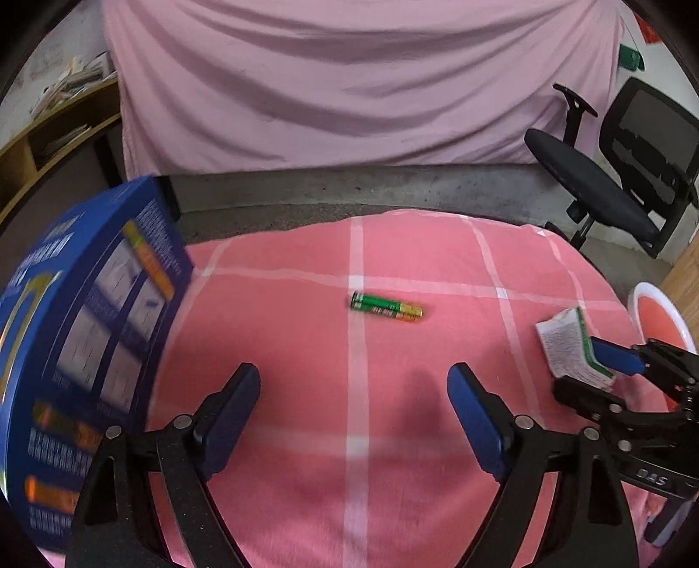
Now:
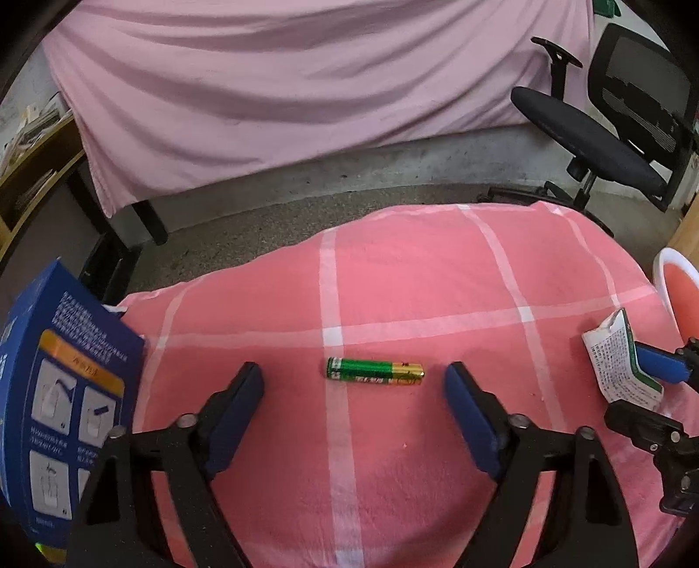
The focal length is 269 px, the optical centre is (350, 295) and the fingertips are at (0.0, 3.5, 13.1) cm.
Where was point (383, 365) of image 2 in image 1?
[393, 303]
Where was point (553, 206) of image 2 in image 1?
[539, 229]
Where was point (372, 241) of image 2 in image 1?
[391, 225]
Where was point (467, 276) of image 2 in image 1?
[460, 259]
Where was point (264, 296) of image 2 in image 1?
[304, 249]
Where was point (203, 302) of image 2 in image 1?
[248, 248]
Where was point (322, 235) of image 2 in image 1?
[351, 219]
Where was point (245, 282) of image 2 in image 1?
[286, 238]
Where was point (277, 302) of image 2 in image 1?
[314, 254]
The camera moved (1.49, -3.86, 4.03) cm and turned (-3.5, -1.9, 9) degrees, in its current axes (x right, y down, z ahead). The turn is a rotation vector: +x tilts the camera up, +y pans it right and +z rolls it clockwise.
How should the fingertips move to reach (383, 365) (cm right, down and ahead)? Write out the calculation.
Match in image 1: (393, 303)
Lens distortion: small
Corrected for the turn = (393, 303) rotated by (3.5, 1.9, -9) degrees = (402, 279)
Disparity in y = 279 - 365 = -86 px
Pixels from centre = 279 - 295 = -16 px
Depth = (focal length · move down - pixels from centre · move ahead) / disparity = (269 · (-3.86) - (-16) · 4.03) / (-86) = (-1038.34 - (-64.48)) / (-86) = -973.86 / (-86) = 11.3 cm
Right of the camera = (x - centre x) · depth / focal length = (383 - 350) · 11.3 / 269 = 1.4 cm
Down from the camera = (y - centre y) · depth / focal length = (365 - 295) · 11.3 / 269 = 2.9 cm
Offset = (right, down, depth) - fingertips = (1.4, 2.9, 11.3) - (0.0, 3.5, 13.1) = (1.4, -0.6, -1.8) cm
Between the fingers? yes
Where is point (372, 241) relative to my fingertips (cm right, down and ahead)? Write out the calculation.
Match in image 1: (391, 225)
Lens distortion: small
Corrected for the turn = (391, 225) rotated by (3.5, 1.9, -9) degrees = (388, 200)
Disparity in y = 200 - 241 = -41 px
Pixels from centre = 200 - 295 = -95 px
Depth = (focal length · move down - pixels from centre · move ahead) / disparity = (269 · (-3.86) - (-95) · 4.03) / (-41) = (-1038.34 - (-382.85)) / (-41) = -655.49 / (-41) = 16.0 cm
Right of the camera = (x - centre x) · depth / focal length = (372 - 350) · 16.0 / 269 = 1.3 cm
Down from the camera = (y - centre y) · depth / focal length = (241 - 295) · 16.0 / 269 = -3.2 cm
Offset = (right, down, depth) - fingertips = (1.3, -3.2, 16.0) - (0.0, 3.5, 13.1) = (1.3, -6.7, 2.9) cm
Between the fingers? no
